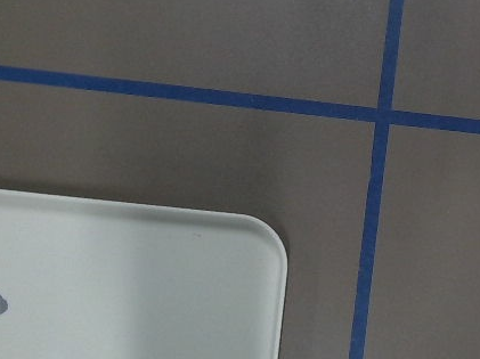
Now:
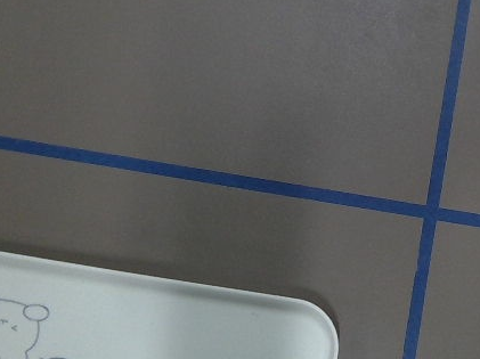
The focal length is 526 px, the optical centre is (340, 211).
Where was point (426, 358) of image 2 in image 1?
[384, 272]
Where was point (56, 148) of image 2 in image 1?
out of view
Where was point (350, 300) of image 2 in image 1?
[299, 215]
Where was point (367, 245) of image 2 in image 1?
[315, 155]
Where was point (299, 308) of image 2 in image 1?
[244, 224]
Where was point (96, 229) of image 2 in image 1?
[19, 153]
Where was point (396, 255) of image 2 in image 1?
[346, 164]
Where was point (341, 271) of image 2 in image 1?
[288, 185]
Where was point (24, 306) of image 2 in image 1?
out of view
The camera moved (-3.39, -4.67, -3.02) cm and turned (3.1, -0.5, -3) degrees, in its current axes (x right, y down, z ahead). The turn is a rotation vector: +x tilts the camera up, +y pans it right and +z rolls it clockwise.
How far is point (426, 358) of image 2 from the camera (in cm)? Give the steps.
Same point in image 1: (384, 272)
Lens distortion: small
Without the rotation = (384, 272) rotated by (-3.1, 0.5, 3) degrees = (385, 303)
Disparity in y = 303 − 358 = -55 px
Pixels from centre = 303 − 211 = 92 px
Depth = (focal length × move down − pixels from centre × move ahead) / disparity = (526 × (-4.67) − 92 × (-3.02)) / (-55) = (-2456.42 − (-277.84)) / (-55) = -2178.58 / (-55) = 39.6 cm
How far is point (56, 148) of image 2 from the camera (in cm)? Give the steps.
Same point in image 1: out of view, so can't triangulate
Estimated depth ≈ 41.1 cm
